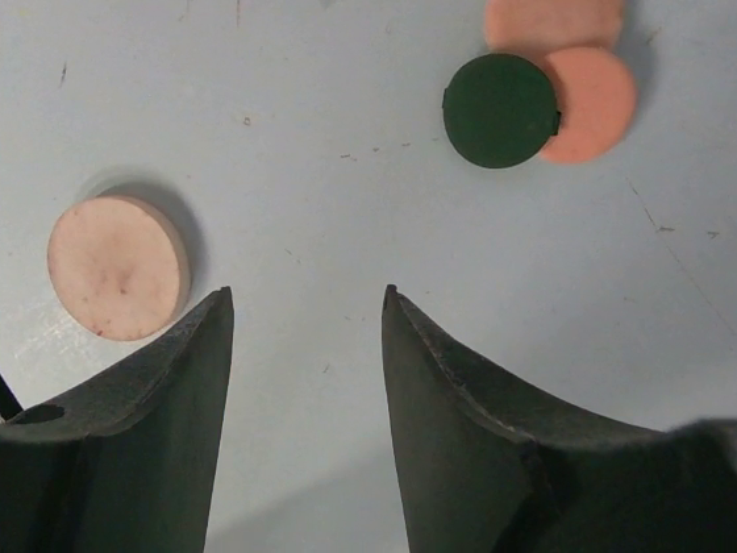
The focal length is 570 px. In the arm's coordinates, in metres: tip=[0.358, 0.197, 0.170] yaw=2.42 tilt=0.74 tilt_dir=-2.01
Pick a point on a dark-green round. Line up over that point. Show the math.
Dark-green round: pixel (498, 99)
Going straight down, the gripper lands at: (379, 215)
Gap right in the picture ≈ 0.054 m
Gap up in the picture ≈ 0.058 m
Picture right, in the arm's axes = (cos(yaw), sin(yaw)) = (cos(2.42), sin(2.42)) = (-0.751, 0.661)
Picture up, in the arm's axes = (-sin(yaw), cos(yaw)) = (-0.661, -0.751)
Move = gap right × picture right + gap up × picture up = 0.054 × (-0.751, 0.661) + 0.058 × (-0.661, -0.751) = (-0.079, -0.008) m
Goal = tip + move = (0.358, 0.197) + (-0.079, -0.008) = (0.279, 0.189) m
Distance to move = √((-0.079)² + (-0.008)²) = 0.079 m
Lined up to begin with (within 0.02 m)? 0.079 ≥ 0.02, so no
